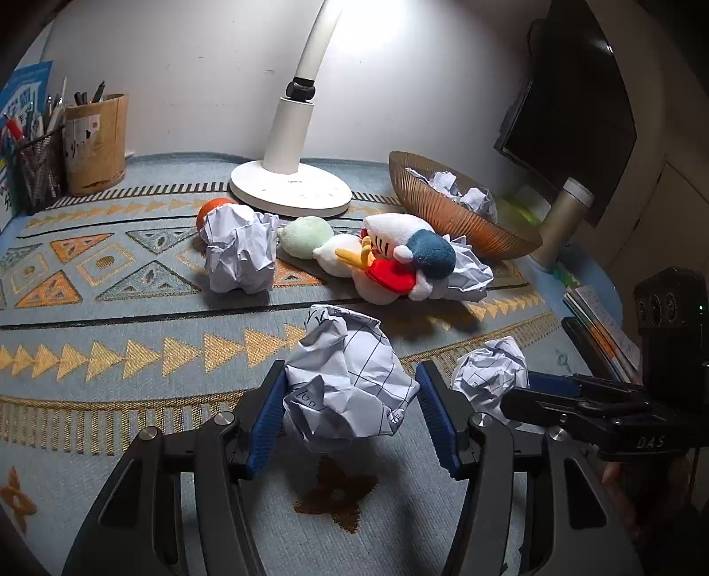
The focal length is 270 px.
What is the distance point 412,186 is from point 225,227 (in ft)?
0.73

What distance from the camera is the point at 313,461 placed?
0.385ft

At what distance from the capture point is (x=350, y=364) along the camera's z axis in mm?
104

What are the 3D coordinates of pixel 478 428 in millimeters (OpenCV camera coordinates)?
(39, 41, 70)

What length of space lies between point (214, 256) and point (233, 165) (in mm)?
259

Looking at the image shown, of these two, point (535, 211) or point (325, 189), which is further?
point (535, 211)

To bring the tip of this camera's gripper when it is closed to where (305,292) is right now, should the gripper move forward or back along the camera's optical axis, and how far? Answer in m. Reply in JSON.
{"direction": "forward", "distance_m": 0.074}

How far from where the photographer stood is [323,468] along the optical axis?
0.381 feet

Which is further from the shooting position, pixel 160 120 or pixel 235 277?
pixel 160 120

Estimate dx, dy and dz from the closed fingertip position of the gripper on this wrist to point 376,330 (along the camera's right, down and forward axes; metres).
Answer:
(0.012, -0.019, -0.011)

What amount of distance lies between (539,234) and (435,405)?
0.40m

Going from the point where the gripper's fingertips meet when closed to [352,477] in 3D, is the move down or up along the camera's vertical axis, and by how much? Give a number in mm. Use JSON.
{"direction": "down", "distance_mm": 58}

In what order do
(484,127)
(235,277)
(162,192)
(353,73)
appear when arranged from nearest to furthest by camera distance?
(235,277)
(162,192)
(353,73)
(484,127)

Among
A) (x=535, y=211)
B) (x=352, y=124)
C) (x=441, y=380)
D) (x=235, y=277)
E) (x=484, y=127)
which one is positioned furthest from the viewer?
(x=535, y=211)

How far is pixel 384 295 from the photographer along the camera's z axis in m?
0.20

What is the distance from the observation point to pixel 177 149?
0.30 meters

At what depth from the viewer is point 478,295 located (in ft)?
0.72

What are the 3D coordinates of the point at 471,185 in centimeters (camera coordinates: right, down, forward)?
(23.3, -21.3, 45.9)

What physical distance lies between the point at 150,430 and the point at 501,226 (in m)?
0.52

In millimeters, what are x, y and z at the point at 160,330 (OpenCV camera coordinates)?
(-119, 22, 138)

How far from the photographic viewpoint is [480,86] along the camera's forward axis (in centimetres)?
38.0

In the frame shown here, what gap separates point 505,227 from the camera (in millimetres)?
420

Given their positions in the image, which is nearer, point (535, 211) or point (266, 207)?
point (266, 207)

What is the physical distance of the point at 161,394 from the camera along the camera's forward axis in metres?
0.11

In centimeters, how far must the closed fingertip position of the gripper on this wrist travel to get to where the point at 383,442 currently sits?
5.1

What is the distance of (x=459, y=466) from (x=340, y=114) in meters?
0.46

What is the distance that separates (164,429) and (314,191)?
11.35 inches
